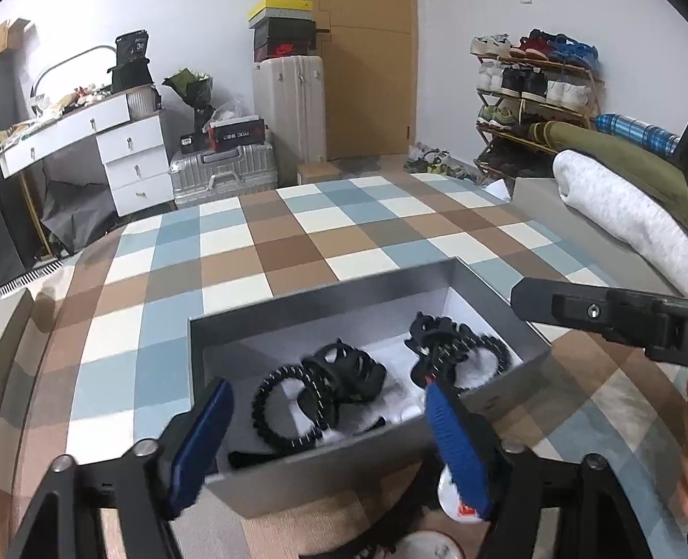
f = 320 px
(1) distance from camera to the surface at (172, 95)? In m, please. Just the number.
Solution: 1.44
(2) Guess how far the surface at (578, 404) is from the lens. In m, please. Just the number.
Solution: 0.18
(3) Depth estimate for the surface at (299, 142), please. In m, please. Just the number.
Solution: 1.54
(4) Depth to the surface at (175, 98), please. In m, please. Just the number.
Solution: 1.47
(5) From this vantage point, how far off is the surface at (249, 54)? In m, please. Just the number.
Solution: 1.51
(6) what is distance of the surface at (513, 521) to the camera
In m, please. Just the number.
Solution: 0.04
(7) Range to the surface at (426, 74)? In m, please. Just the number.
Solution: 1.96
